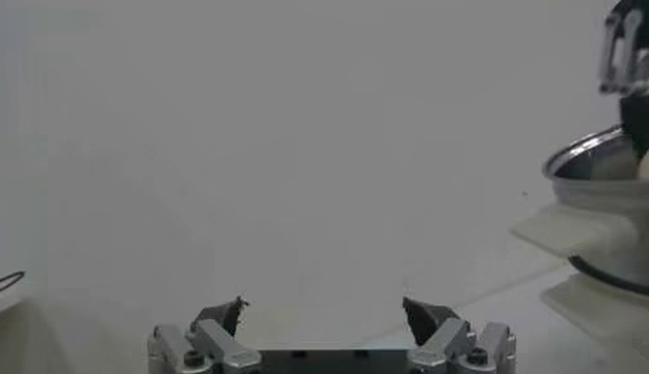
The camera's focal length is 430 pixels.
1. What depth would a depth sensor at the camera report for the point at (286, 271)?
0.640 m
2. Tell me if the point at (216, 214) is beyond 0.4 m from the camera. Return a boolean.
true
3. Calculate the distance from the point at (149, 63) to the point at (577, 14).
0.602 m
4. Give me the depth of the point at (577, 14).
0.628 m
5. what is distance of the point at (149, 63) to the camera
0.589 m
